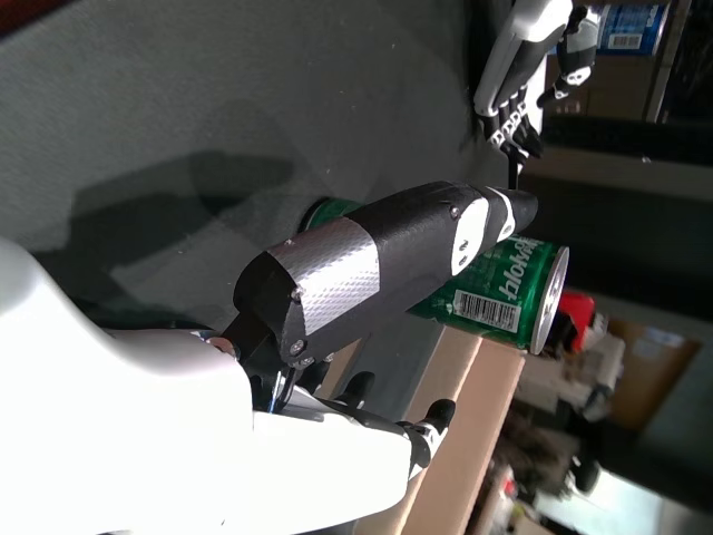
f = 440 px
sensor-to-can at pixel (500,294) distance - 19cm
measured depth of the spot at pixel (134,88) - 15cm
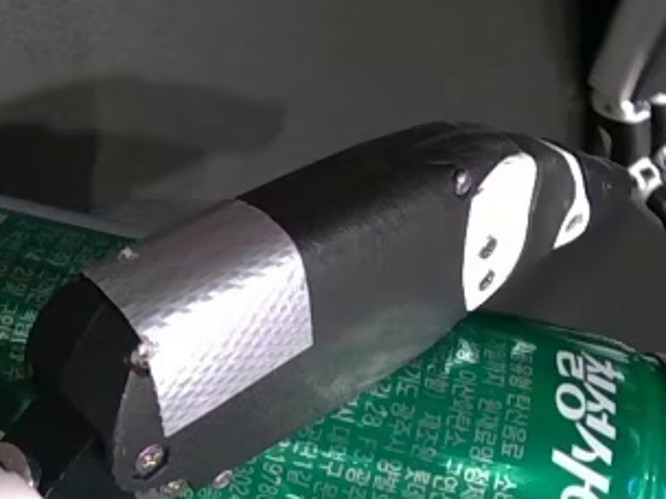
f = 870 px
sensor-to-green can at pixel (445,460) distance - 12cm
measured depth of the spot at pixel (53,22) - 17cm
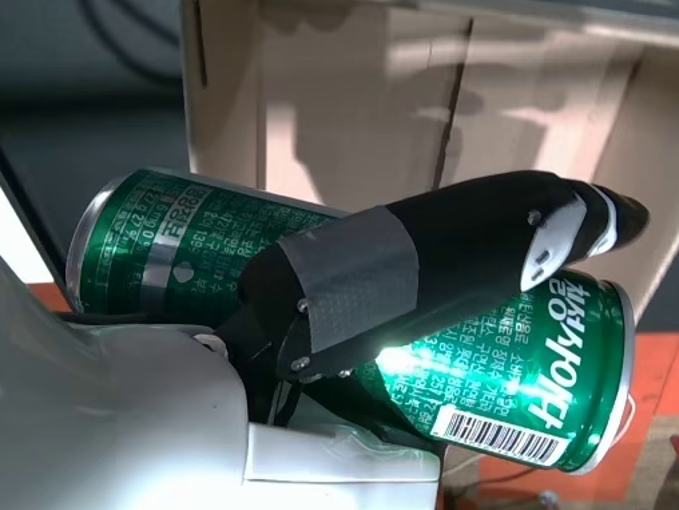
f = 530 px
sensor-to-spot at pixel (242,101) distance - 28cm
measured depth of the spot at pixel (106,180) - 36cm
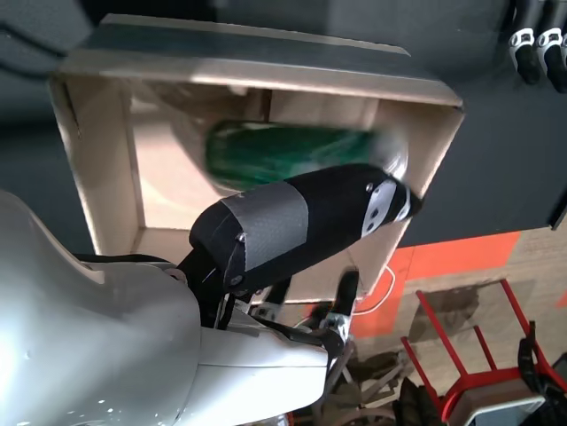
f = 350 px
sensor-to-box at pixel (97,177) distance - 22cm
measured depth of the spot at pixel (487,299) - 178cm
